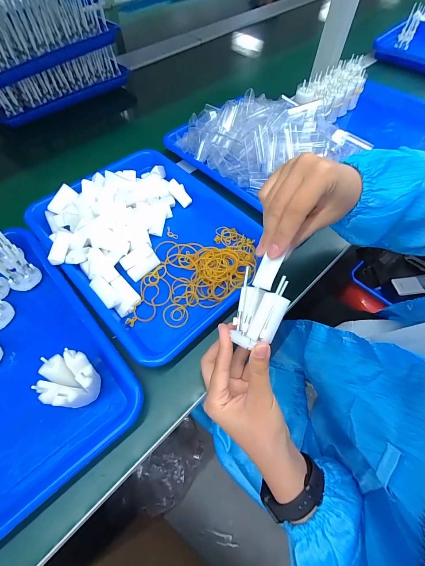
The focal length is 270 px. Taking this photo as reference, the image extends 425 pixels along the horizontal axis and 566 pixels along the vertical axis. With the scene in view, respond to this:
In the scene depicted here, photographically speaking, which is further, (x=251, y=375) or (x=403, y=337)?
(x=403, y=337)

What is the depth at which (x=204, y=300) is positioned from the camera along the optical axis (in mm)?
358

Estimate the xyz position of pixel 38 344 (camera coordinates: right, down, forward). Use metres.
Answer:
(-0.213, 0.076, 0.328)

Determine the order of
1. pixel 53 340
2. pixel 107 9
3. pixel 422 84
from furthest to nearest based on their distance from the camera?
pixel 107 9 > pixel 422 84 > pixel 53 340

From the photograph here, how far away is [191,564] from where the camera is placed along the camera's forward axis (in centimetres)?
65.2

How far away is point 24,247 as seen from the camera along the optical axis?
1.261ft

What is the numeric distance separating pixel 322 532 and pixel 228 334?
0.599 feet

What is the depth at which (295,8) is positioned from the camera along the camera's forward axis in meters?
0.996

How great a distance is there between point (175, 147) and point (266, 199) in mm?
307

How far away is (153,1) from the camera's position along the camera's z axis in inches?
41.89

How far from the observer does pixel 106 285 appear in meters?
0.348

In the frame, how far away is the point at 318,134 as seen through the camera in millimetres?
434

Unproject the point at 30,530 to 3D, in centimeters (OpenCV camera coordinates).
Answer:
(-16.9, 23.1, 24.9)

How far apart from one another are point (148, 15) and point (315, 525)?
5.250ft

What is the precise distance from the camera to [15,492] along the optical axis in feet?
0.824

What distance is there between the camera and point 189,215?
446 mm

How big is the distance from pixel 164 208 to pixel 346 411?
0.364m

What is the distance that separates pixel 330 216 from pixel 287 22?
1.196 meters

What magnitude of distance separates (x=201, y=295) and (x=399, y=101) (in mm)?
648

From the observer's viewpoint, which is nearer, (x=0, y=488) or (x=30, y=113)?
(x=0, y=488)

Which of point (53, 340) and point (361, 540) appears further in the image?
point (53, 340)

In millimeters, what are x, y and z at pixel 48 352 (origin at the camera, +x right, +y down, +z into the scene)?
(-198, 84, 322)

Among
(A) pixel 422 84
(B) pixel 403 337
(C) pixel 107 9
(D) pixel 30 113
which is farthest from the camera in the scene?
(C) pixel 107 9
